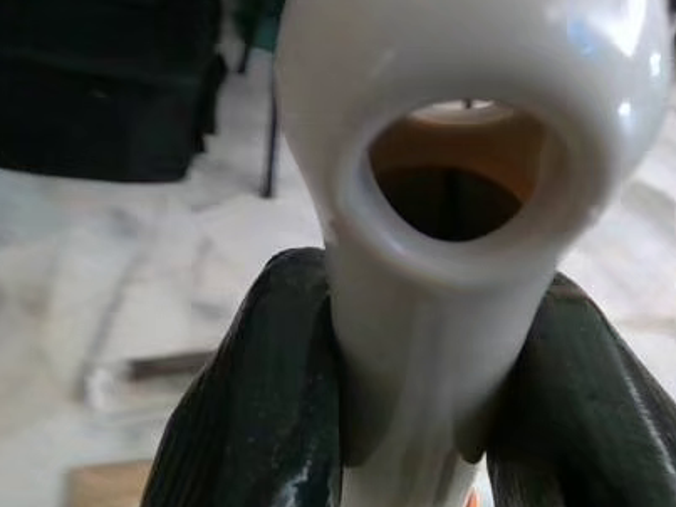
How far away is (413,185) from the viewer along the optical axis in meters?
0.066

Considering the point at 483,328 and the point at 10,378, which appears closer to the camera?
the point at 483,328

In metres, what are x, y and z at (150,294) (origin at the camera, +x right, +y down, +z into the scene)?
(-0.267, 0.058, 0.986)

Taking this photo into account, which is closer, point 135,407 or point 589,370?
point 589,370

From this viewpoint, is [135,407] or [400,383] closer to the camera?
[400,383]

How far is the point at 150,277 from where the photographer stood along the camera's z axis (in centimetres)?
100.5

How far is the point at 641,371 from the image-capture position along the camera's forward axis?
6.8cm

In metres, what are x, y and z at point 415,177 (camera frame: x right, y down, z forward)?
(0.008, -0.007, 0.065)

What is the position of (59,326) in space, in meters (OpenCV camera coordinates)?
(-0.369, 0.097, 0.919)

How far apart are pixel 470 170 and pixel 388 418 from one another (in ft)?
0.095

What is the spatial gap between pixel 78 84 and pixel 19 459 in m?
0.498

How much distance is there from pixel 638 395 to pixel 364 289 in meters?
0.028

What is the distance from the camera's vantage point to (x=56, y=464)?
2.687ft

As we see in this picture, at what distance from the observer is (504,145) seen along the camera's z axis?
0.061 meters

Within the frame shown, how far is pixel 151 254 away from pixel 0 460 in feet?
1.134

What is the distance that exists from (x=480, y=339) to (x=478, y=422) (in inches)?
0.63

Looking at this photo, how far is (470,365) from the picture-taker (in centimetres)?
6.7

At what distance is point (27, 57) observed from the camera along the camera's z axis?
0.920 m

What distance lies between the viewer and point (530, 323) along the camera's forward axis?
0.068 meters

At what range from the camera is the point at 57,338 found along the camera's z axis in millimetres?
909
